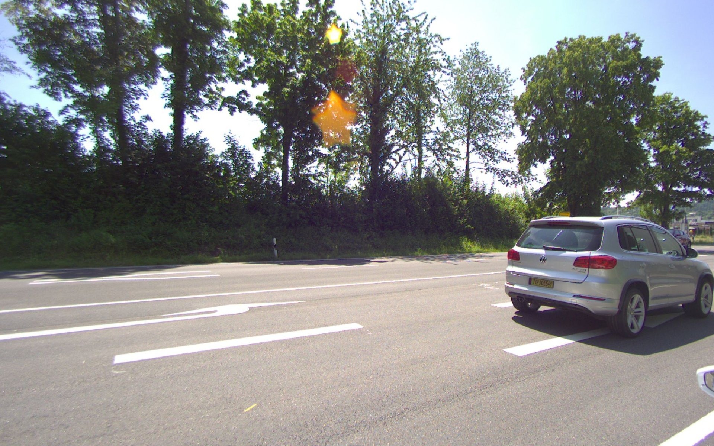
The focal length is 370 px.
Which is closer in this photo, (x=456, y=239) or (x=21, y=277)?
(x=21, y=277)

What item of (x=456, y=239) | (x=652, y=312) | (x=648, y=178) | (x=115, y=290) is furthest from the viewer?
(x=648, y=178)

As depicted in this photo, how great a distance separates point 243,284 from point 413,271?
16.6ft

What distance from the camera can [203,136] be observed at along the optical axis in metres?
19.8

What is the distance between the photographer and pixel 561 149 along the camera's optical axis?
3289cm

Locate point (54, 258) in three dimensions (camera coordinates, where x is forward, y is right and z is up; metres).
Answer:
(12.12, -10.12, -1.03)

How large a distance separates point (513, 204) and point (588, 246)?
30255 millimetres

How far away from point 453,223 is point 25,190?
24.5m

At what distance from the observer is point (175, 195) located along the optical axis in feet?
58.1

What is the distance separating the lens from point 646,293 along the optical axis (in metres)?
5.44

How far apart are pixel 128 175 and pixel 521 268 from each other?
1701 cm

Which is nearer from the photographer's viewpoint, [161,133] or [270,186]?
[161,133]

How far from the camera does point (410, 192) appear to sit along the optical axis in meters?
26.4

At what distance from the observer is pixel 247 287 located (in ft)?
26.2

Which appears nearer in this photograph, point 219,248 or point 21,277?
point 21,277

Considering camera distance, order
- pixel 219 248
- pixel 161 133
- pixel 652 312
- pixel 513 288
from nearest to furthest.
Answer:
1. pixel 513 288
2. pixel 652 312
3. pixel 219 248
4. pixel 161 133

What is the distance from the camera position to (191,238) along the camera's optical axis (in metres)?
16.8

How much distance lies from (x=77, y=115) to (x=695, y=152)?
5883cm

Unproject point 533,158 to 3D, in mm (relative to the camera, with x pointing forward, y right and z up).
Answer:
(33242, 15735, 5905)

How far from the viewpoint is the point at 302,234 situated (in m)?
20.4

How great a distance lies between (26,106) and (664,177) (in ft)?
186

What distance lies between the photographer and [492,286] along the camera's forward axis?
5.23 metres

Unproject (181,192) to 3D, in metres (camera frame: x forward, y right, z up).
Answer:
(18.03, -8.79, 1.58)
